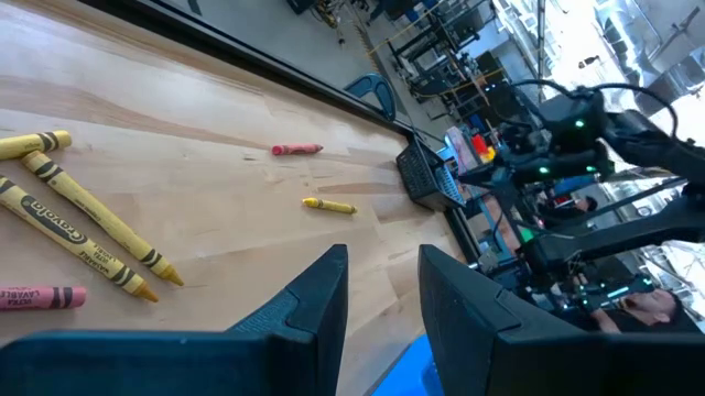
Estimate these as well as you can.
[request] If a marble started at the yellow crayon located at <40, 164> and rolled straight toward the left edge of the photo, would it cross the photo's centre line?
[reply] No
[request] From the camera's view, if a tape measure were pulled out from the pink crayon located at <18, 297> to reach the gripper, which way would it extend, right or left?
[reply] Right
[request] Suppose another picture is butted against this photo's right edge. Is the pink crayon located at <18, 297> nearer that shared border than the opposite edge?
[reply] No
